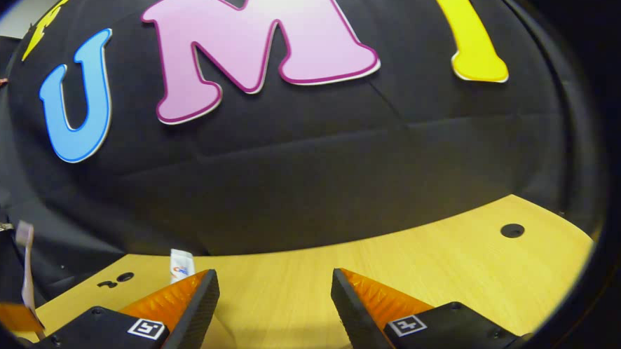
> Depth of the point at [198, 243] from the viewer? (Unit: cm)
approximately 44.6 cm
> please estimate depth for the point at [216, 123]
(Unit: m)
approximately 0.323 m
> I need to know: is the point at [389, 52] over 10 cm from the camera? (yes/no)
yes
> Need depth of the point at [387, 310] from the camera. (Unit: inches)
approximately 3.5 in
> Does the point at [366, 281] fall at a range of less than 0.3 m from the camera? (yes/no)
yes
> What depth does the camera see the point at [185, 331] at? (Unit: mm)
approximately 63 mm
